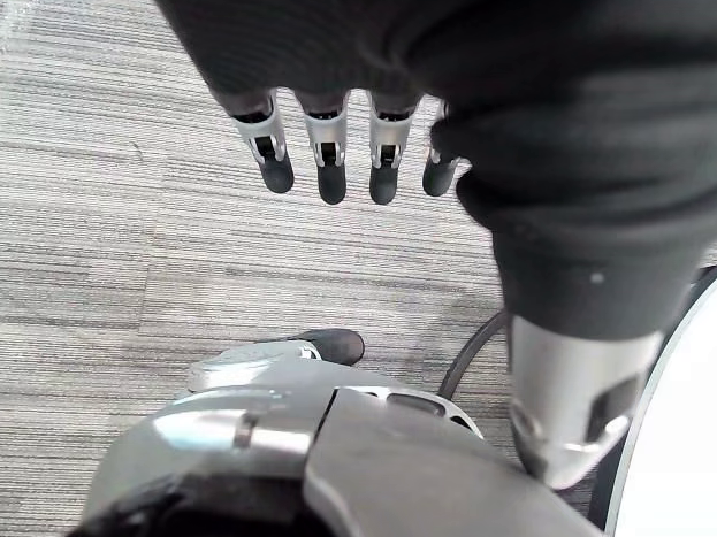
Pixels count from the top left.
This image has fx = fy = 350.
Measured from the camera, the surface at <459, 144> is 0.062 m away.
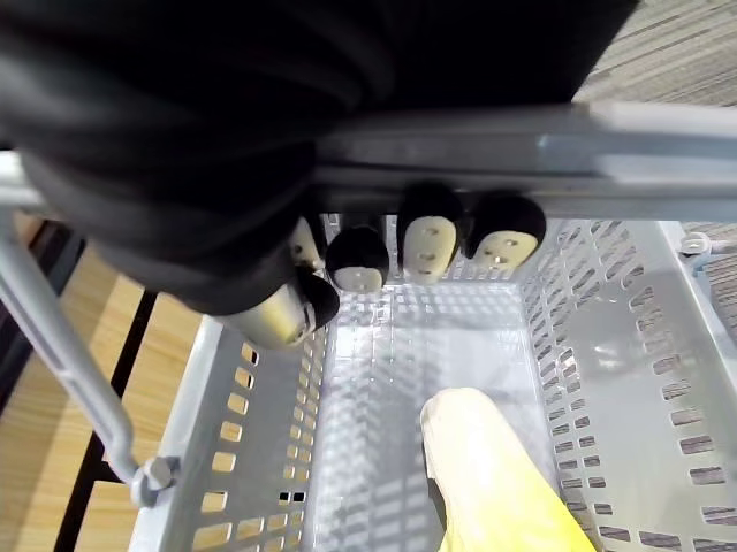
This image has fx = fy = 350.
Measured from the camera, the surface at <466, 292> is 0.388 m away.
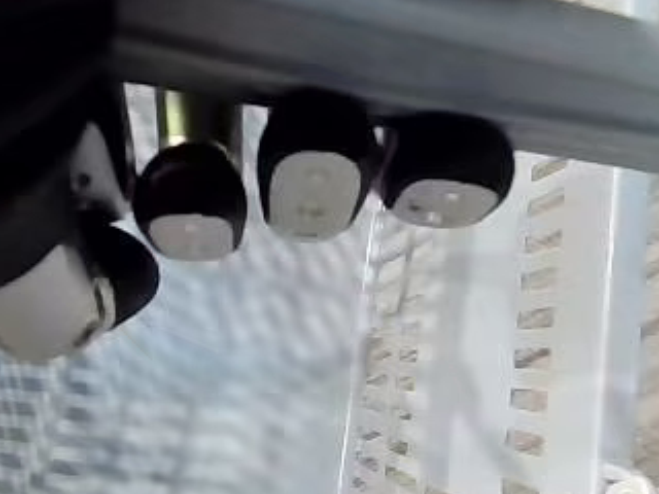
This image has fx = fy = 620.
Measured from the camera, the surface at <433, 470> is 0.254 m away.
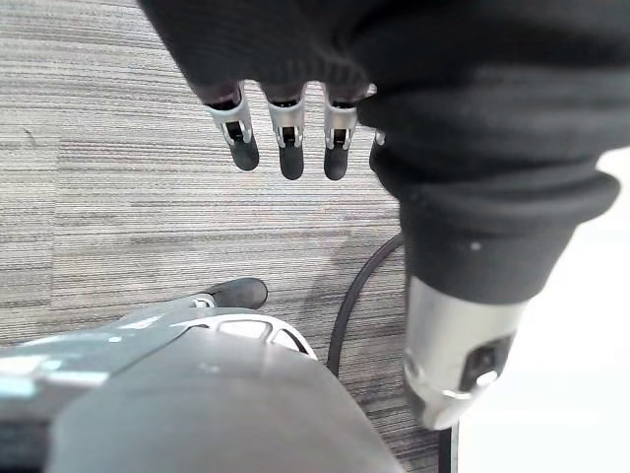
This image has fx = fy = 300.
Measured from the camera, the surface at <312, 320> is 0.599 m away.
